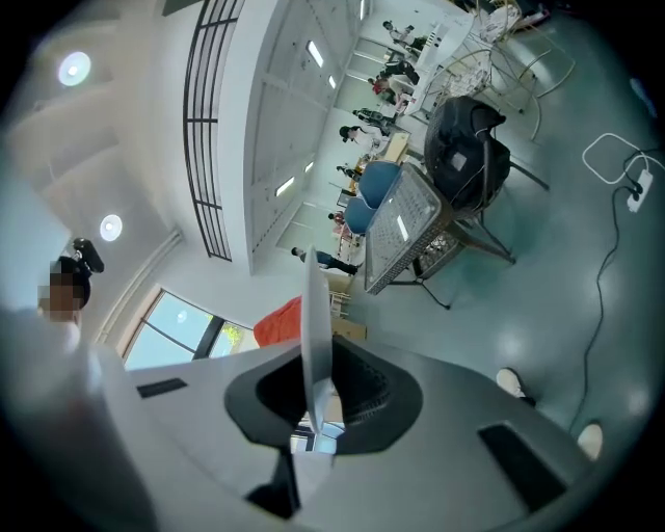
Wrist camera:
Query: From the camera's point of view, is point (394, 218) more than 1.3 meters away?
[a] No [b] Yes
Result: a
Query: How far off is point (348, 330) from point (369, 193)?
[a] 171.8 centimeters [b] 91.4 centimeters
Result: a
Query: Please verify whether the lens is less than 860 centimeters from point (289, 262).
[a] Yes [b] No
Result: a
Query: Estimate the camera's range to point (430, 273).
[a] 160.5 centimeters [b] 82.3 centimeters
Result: b
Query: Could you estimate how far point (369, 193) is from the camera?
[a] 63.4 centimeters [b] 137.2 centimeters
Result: b
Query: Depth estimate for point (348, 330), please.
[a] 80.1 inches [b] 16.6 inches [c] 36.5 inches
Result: a
